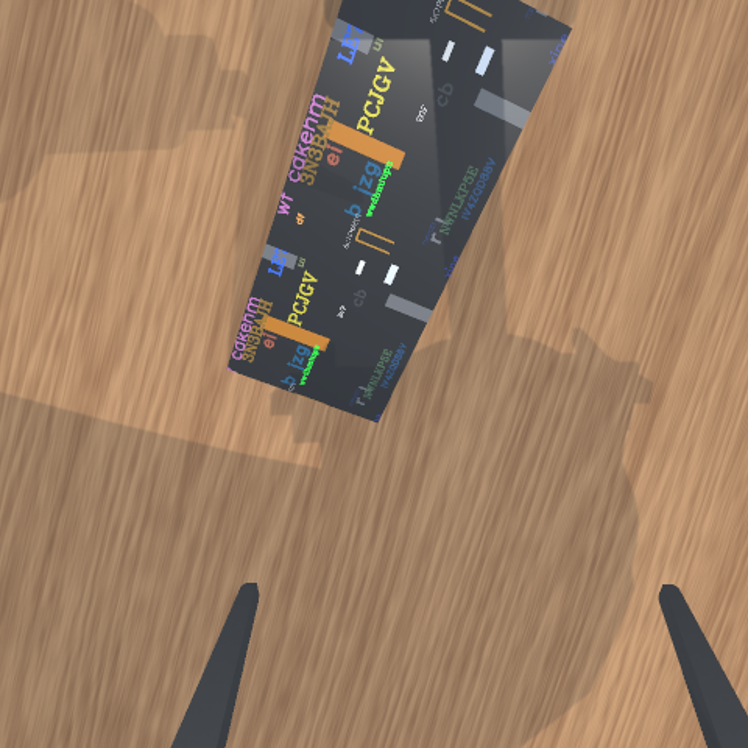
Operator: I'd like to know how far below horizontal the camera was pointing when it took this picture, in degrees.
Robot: 80
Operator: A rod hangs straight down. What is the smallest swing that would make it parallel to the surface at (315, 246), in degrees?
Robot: 64
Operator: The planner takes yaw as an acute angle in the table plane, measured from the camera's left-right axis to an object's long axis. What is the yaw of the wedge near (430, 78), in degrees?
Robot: 69
